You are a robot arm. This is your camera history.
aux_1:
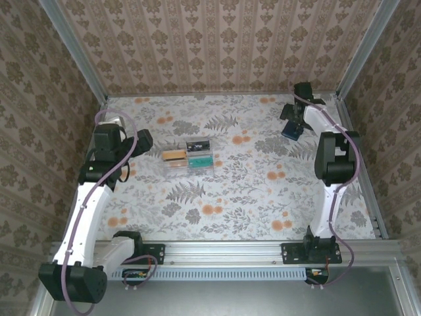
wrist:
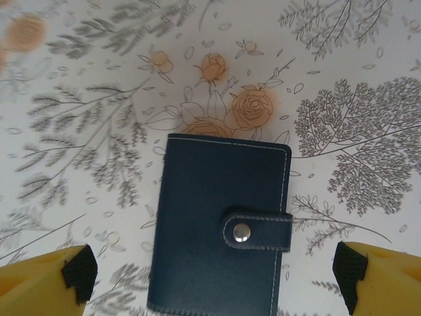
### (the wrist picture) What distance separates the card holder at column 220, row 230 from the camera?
0.144 m

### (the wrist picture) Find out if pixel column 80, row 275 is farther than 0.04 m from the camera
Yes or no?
yes

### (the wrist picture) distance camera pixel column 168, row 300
0.145 m

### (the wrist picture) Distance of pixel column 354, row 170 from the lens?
0.164 m

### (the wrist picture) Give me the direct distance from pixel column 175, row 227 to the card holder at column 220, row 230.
0.026 m

